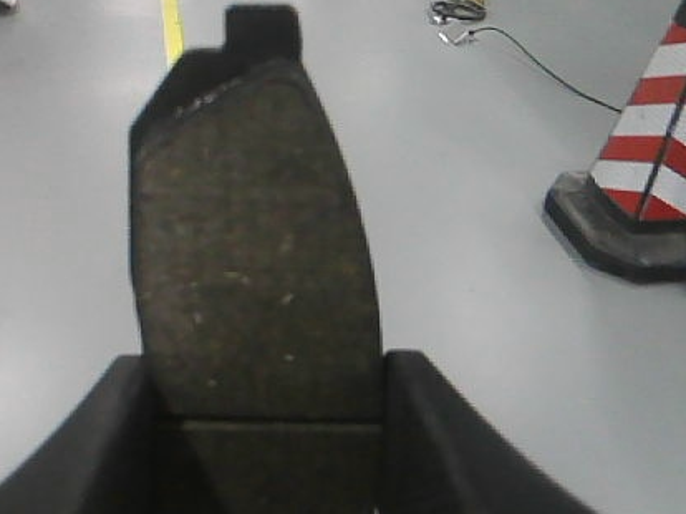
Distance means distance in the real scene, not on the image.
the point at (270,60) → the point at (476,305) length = 5 ft
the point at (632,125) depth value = 6 ft
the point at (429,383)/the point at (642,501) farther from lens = the point at (642,501)
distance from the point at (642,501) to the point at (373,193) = 3 ft
